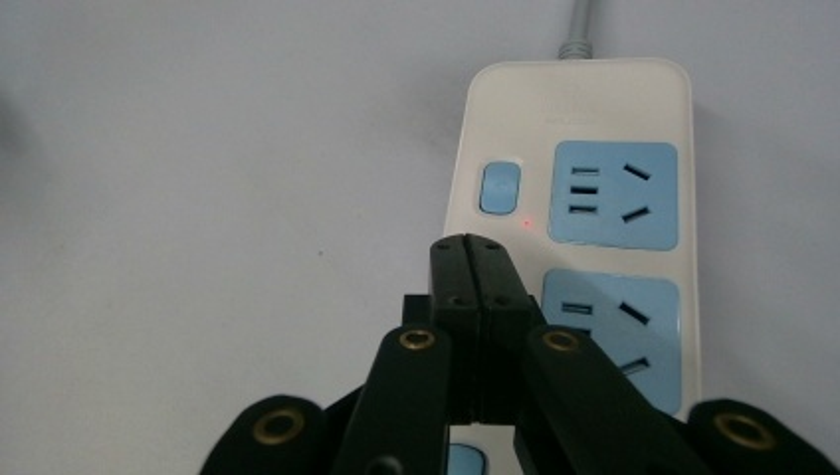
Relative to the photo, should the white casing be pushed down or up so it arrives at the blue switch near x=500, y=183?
down

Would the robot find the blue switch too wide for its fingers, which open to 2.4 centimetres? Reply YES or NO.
NO

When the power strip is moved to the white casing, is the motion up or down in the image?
up

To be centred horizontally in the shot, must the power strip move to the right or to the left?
left

